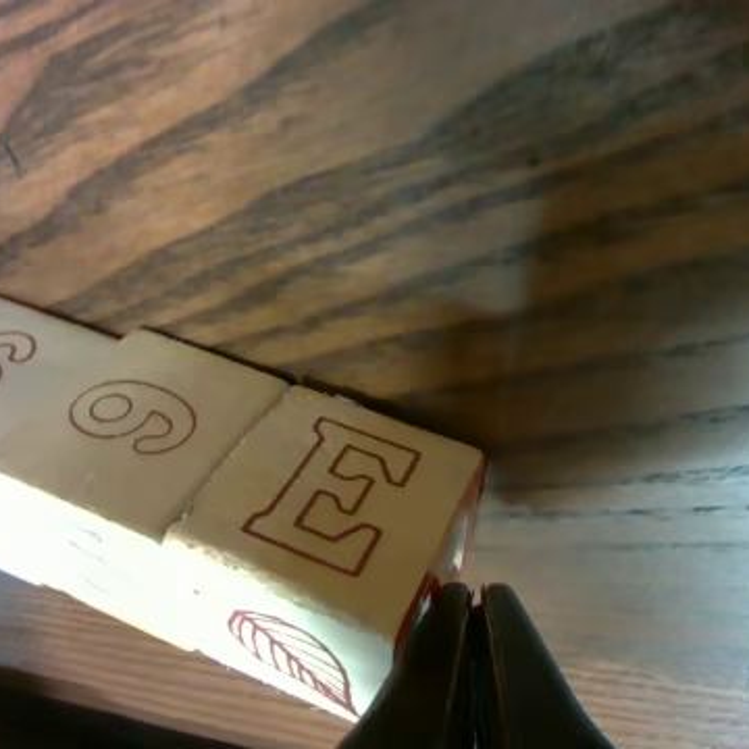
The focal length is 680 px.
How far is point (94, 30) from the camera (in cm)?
7.7
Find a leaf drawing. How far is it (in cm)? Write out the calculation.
Position in the image: (279, 643)
Edge pixels: (232, 618), (348, 683)
Size in the image = sqrt((348 - 232)^2 + (683 - 618)^2) = 133 px
True size ≈ 1.7 cm
Distance = focal length * true size / size in the image = 680 * 1.7 / 133 = 8.7 cm
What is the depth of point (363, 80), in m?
0.070
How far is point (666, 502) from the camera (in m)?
0.094
